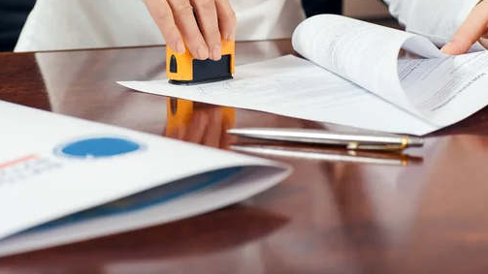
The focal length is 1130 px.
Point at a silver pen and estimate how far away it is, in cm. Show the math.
Location: (331, 137)
Opposite edges: (228, 132), (422, 143)
Size in pixels = √((422 - 228)² + (143 - 132)²) = 194 px
True size ≈ 12.4 cm
Depth = focal length × true size / size in pixels = 1130 × 12.4 / 194 = 72.2 cm
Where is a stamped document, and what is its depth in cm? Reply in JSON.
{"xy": [358, 78], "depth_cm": 85.3}
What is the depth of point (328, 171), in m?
0.685
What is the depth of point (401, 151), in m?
0.722
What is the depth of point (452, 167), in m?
0.696
